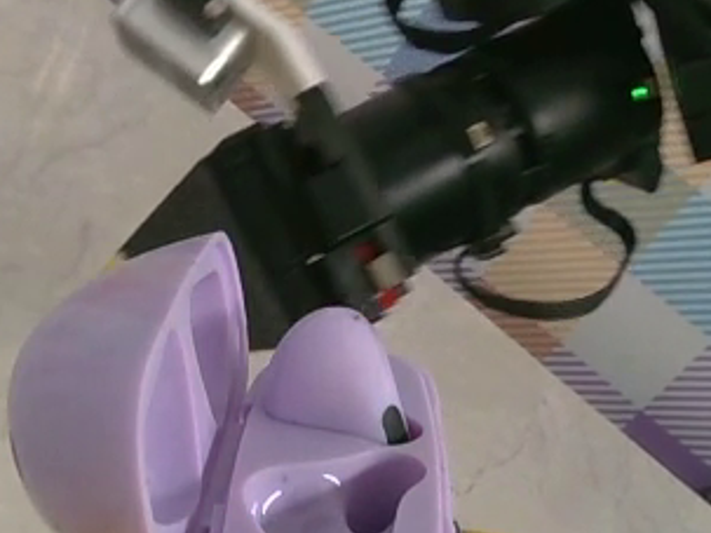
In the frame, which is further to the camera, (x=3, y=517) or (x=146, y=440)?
(x=3, y=517)

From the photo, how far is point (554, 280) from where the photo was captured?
31.14 inches

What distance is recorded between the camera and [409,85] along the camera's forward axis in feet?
0.95

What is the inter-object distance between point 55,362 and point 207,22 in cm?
22.8

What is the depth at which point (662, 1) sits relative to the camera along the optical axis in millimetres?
270

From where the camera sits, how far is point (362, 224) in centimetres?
25.2

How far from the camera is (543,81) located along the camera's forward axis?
11.29 inches

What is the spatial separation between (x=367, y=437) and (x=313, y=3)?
769mm

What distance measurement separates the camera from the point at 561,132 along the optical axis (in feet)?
0.95

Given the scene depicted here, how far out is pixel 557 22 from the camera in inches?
11.61

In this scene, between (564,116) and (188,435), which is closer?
(188,435)

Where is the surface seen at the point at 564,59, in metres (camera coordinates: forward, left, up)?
(0.290, -0.065, 0.065)

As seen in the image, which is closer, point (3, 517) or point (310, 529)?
point (310, 529)

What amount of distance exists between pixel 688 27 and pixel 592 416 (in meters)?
0.49

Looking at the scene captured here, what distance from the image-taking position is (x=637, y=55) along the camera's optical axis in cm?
29.3

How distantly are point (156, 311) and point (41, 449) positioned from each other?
14 millimetres

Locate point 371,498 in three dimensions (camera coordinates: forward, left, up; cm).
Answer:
(8.2, -0.1, -2.1)

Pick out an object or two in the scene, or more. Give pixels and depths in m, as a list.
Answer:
- lid [125, 407]: 0.065 m
